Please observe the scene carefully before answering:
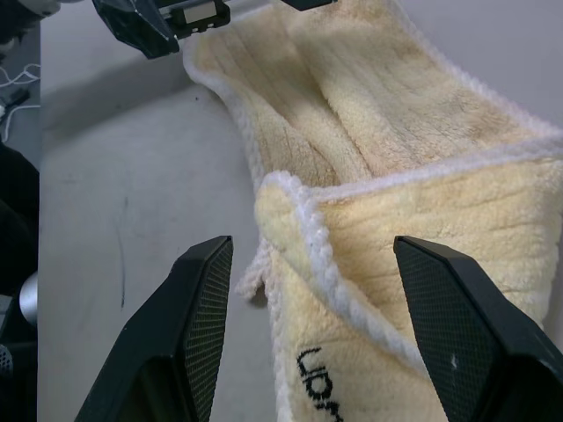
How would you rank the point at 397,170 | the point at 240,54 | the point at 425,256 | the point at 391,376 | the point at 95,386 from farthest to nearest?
the point at 240,54, the point at 397,170, the point at 391,376, the point at 425,256, the point at 95,386

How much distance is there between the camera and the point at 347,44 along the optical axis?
0.252 metres

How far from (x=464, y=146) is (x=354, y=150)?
0.060 meters

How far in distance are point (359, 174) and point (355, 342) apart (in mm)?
90

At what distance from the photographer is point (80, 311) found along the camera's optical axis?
197mm

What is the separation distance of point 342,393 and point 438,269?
76 mm

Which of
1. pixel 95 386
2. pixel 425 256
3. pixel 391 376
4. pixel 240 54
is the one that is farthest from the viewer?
pixel 240 54

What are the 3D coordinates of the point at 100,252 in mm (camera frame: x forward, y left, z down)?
(215, 111, 26)

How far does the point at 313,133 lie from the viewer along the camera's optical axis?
215mm

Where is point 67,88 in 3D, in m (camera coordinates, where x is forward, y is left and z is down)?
(0.305, 0.189, -0.112)

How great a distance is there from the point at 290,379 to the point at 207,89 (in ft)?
0.729

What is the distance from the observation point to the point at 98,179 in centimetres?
24.6

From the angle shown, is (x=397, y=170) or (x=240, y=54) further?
(x=240, y=54)

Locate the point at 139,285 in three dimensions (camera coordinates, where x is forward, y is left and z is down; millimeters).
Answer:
(200, 81, 43)

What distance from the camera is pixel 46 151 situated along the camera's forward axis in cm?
26.8

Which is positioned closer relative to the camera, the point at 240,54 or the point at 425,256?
the point at 425,256

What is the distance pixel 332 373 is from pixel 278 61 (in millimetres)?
217

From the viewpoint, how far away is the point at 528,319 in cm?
6.2

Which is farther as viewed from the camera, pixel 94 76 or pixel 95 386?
pixel 94 76

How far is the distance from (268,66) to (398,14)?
10.6 cm

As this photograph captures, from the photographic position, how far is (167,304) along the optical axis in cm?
6.7

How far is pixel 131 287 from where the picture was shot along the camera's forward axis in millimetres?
200

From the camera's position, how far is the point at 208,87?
249 millimetres
